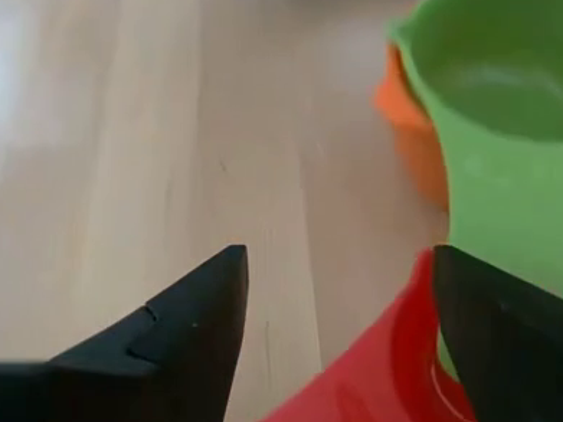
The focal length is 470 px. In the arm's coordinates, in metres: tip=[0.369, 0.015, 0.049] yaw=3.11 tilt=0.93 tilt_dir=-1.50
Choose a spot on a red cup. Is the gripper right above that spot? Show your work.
Red cup: pixel (367, 396)
Where the gripper would land: (356, 341)
Gap right in the image ≈ 0.003 m
Gap up in the image ≈ -0.022 m
Image right, in the arm's axes = (cos(yaw), sin(yaw)) = (cos(3.11), sin(3.11)) = (-1.000, 0.032)
Image up, in the arm's axes = (-sin(yaw), cos(yaw)) = (-0.032, -1.000)
Move = gap right * image right + gap up * image up = 0.003 * (-1.000, 0.032) + (-0.022) * (-0.032, -1.000) = (-0.002, 0.022) m
Target = tip + move = (0.369, 0.015) + (-0.002, 0.022) = (0.367, 0.037) m
Distance to move = sqrt((-0.002)^2 + 0.022^2) = 0.022 m
Lined up (within 0.02 m)? 0.022 >= 0.02, so no
